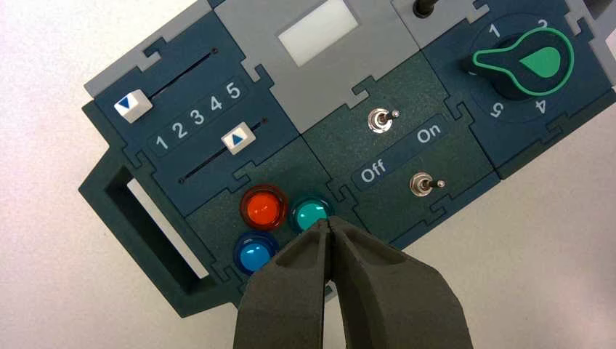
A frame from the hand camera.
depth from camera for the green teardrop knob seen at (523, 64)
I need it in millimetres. 191 mm
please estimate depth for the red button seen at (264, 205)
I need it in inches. 8.1 in
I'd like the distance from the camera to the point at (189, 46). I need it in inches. 8.0 in
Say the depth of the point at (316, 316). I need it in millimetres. 69 mm
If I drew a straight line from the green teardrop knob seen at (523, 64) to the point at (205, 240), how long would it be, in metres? 0.233 m
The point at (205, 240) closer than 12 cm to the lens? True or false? False
